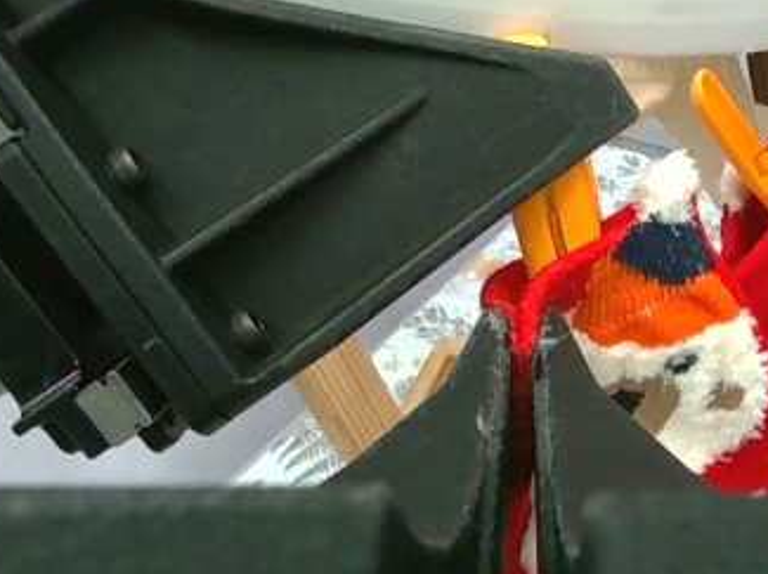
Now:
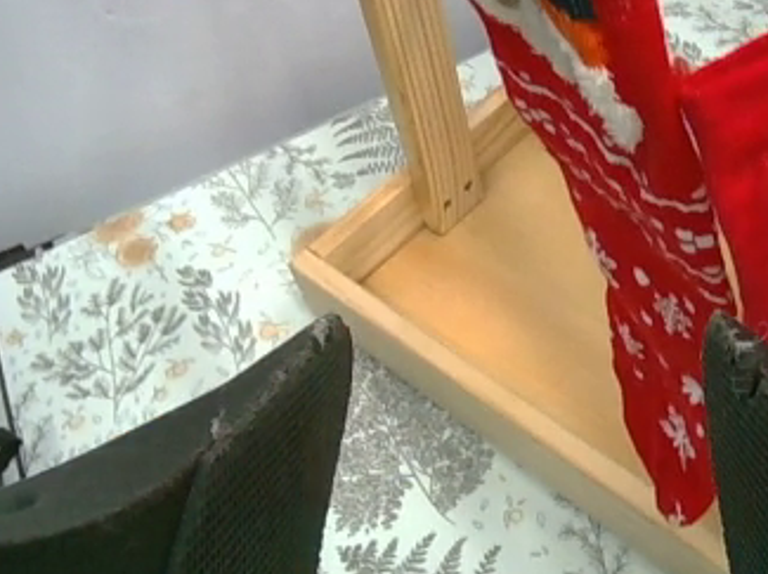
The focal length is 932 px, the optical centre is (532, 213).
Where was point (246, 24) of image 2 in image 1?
hidden
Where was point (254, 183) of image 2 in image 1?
hidden
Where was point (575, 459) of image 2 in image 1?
out of view
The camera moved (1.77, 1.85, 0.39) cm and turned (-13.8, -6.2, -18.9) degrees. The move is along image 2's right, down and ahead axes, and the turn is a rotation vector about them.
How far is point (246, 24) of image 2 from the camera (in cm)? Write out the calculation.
Same point in image 1: hidden, so can't triangulate
Depth ≈ 71.7 cm
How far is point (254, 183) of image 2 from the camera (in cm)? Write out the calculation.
Same point in image 1: hidden, so can't triangulate
Depth ≈ 71.2 cm
